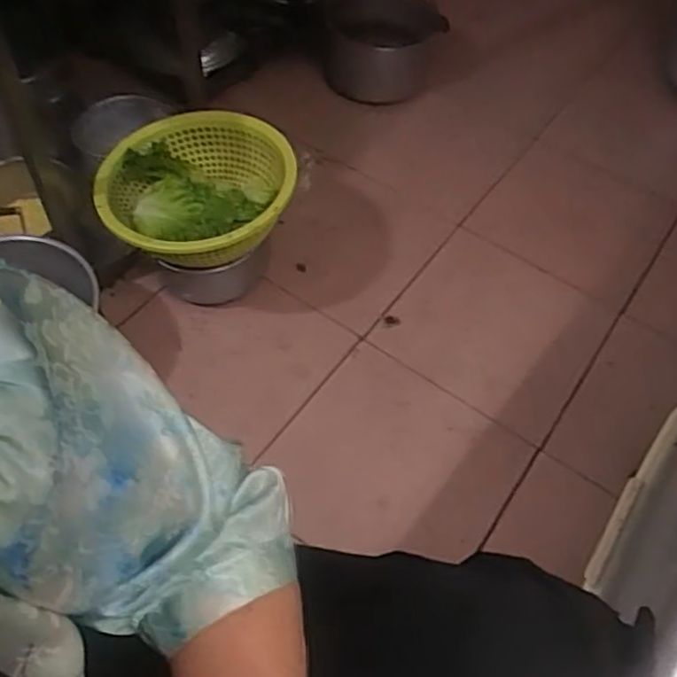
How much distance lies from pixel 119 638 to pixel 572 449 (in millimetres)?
1058

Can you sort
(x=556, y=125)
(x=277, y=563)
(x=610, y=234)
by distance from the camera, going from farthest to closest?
(x=556, y=125), (x=610, y=234), (x=277, y=563)

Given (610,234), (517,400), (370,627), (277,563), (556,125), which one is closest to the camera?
(277,563)

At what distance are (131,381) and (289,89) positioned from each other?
4.901 feet

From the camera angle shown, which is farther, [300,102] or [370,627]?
[300,102]

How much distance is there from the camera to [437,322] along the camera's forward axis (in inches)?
53.92

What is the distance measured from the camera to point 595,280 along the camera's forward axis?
1462 mm

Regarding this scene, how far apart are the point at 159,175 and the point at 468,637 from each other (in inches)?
43.02

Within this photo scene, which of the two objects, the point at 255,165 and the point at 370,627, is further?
the point at 255,165

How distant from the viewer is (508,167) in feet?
5.396

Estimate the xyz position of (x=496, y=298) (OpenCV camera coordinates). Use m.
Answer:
(0.322, -0.082, 1.374)

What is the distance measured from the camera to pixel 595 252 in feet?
5.001

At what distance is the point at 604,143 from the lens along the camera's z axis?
5.699ft

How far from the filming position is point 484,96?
5.695ft

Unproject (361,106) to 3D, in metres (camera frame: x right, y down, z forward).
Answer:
(0.059, -0.582, 1.695)

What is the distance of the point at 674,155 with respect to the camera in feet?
5.633

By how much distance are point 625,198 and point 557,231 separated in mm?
250

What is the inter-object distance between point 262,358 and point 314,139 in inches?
23.75

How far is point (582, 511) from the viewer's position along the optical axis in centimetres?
118.6

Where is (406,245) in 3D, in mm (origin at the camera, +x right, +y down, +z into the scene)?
(156, -215, 1556)

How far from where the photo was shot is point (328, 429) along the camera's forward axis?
1.250m

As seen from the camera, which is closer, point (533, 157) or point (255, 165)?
point (255, 165)

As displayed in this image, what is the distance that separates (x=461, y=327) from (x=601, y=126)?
79.4cm
